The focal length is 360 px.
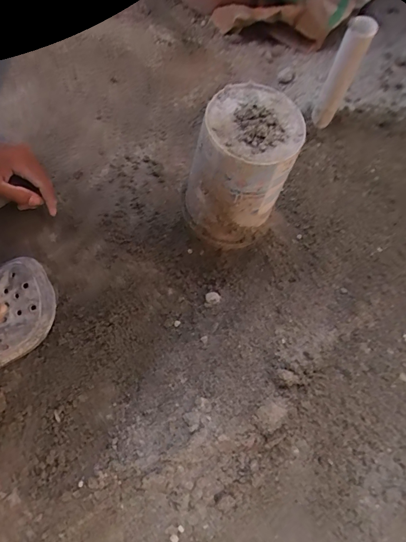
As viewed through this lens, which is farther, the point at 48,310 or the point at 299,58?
the point at 299,58

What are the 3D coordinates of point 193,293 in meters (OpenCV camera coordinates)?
(-0.014, 0.032, 0.517)

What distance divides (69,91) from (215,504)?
675mm

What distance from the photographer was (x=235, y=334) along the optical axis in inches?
18.40

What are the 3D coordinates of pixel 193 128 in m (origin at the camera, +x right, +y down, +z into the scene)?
(-0.016, -0.248, 0.632)

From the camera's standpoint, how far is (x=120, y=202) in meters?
0.561

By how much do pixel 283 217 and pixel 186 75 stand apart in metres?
0.338

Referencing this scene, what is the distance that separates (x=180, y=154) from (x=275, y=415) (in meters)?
0.423

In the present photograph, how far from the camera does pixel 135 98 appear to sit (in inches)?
25.37

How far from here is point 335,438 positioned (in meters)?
0.428

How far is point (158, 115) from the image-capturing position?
63.4cm

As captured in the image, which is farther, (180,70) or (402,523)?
(180,70)

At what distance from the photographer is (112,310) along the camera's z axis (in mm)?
500

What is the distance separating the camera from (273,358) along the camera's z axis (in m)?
0.449

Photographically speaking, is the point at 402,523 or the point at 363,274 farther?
the point at 363,274

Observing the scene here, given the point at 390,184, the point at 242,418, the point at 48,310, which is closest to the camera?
the point at 242,418

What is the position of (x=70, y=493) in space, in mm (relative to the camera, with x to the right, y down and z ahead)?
(-148, 249, 406)

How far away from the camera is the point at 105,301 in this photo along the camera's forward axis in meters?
0.509

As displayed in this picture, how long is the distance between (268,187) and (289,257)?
7.76 inches

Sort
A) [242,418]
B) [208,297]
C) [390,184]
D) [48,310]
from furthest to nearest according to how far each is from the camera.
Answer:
[390,184]
[208,297]
[48,310]
[242,418]

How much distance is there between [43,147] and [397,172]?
590 mm

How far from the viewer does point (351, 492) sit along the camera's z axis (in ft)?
1.382

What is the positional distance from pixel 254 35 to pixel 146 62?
208 mm
